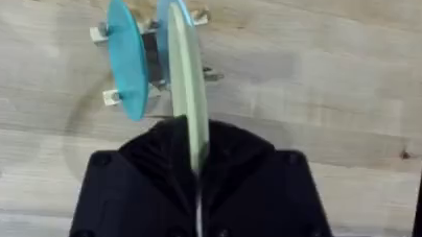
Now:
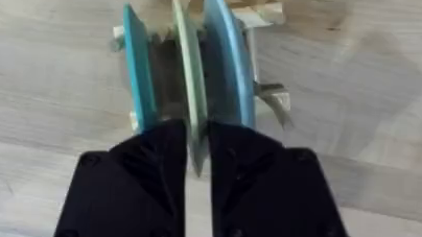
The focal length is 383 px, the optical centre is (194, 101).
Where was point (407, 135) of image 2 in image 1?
[299, 98]
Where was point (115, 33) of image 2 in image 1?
[91, 34]
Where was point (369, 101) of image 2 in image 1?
[271, 76]
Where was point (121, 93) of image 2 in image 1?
[96, 80]
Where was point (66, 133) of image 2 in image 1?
[51, 115]
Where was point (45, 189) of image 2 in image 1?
[31, 167]
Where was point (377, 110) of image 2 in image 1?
[277, 82]
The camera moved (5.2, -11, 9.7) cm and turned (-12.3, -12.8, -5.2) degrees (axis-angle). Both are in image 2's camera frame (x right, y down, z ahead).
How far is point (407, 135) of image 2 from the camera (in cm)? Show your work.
Match in image 1: (299, 98)
Lens distortion: small
With the camera's turn undone = (299, 98) rotated by (12.3, 12.8, 5.2) degrees = (407, 25)
Disparity in y = 25 − 135 = -110 px
Pixels from centre = 25 − 101 = -76 px
Depth = (focal length × move down − pixels from centre × move ahead) / disparity = (383 × (-11) − (-76) × 9.7) / (-110) = (-4213 − (-737.2)) / (-110) = -3475.8 / (-110) = 31.6 cm
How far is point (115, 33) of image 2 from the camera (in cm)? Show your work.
Match in image 1: (91, 34)
Lens distortion: small
With the camera's turn undone = (91, 34) rotated by (12.3, 12.8, 5.2) degrees = (186, -58)
Disparity in y = -58 − 33 = -91 px
Pixels from centre = -58 − 101 = -159 px
Depth = (focal length × move down − pixels from centre × move ahead) / disparity = (383 × (-11) − (-159) × 9.7) / (-91) = (-4213 − (-1542.3)) / (-91) = -2670.7 / (-91) = 29.3 cm
